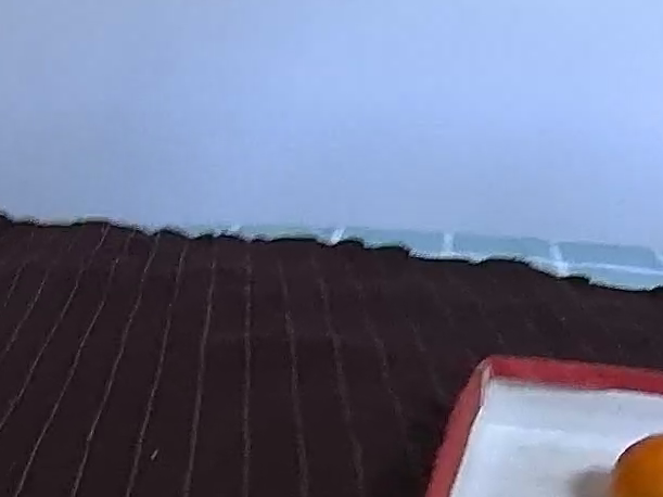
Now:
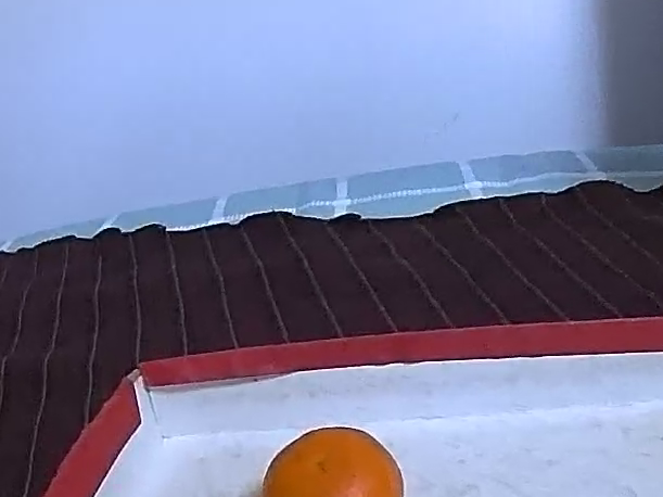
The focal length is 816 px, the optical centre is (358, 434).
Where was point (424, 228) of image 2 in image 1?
[647, 301]
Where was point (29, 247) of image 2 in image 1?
[266, 239]
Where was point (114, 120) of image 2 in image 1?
[313, 140]
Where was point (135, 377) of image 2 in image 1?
[484, 366]
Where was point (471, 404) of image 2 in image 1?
out of view
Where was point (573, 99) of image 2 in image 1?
out of view
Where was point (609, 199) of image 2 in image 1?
out of view
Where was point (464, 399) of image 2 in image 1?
out of view
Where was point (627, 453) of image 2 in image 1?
out of view
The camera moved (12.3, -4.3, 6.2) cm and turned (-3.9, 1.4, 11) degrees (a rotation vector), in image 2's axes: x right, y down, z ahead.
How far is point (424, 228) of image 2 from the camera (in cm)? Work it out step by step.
Match in image 1: (647, 301)
Lens distortion: too large to triangulate
Estimated depth ≈ 47.4 cm
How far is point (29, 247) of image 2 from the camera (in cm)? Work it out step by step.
Match in image 1: (266, 239)
Lens distortion: too large to triangulate
Estimated depth ≈ 56.5 cm
